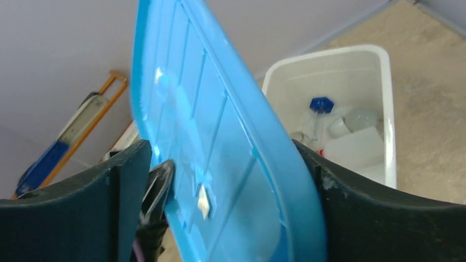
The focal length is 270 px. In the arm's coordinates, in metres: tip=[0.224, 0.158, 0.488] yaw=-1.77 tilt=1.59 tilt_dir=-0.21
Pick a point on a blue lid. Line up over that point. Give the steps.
Blue lid: pixel (206, 120)
Where the gripper would land: (229, 155)
Gap right in the image ≈ -0.020 m
Gap up in the image ≈ 0.037 m
Image right, in the arm's axes = (cos(yaw), sin(yaw)) = (cos(-1.77), sin(-1.77)) = (-0.198, -0.980)
Image up, in the arm's axes = (-sin(yaw), cos(yaw)) = (0.980, -0.198)
Move = gap right · image right + gap up · image up = -0.020 · (-0.198, -0.980) + 0.037 · (0.980, -0.198) = (0.040, 0.012) m
New position = tip + move = (0.224, 0.158) + (0.040, 0.012) = (0.264, 0.170) m
Length of the move = √(0.040² + 0.012²) = 0.042 m
Already lined up (within 0.02 m)? 0.042 ≥ 0.02, so no
